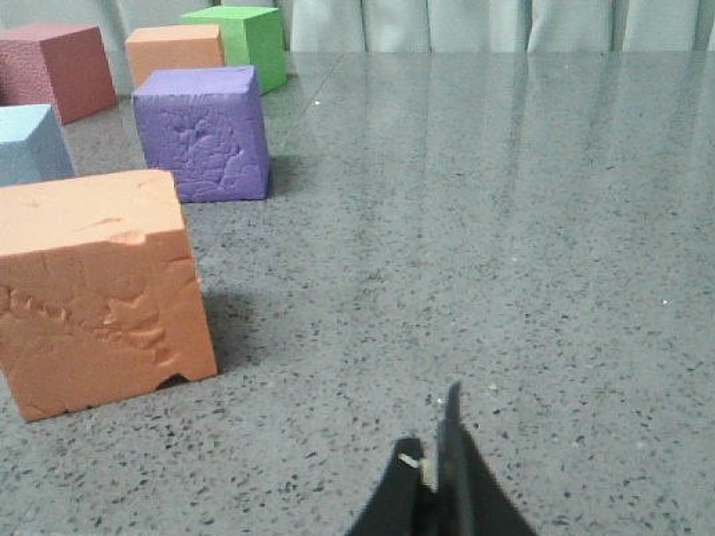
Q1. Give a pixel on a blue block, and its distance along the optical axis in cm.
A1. [27, 142], 28.7 cm

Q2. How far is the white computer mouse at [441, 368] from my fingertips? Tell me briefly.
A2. I don't see any white computer mouse in this image.

